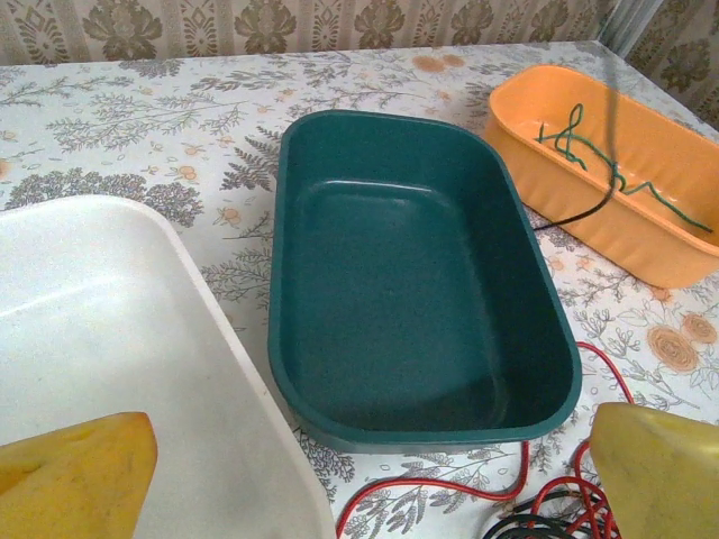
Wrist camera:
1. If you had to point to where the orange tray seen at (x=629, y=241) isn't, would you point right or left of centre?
Left.
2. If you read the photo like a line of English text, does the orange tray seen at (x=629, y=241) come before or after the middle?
After.
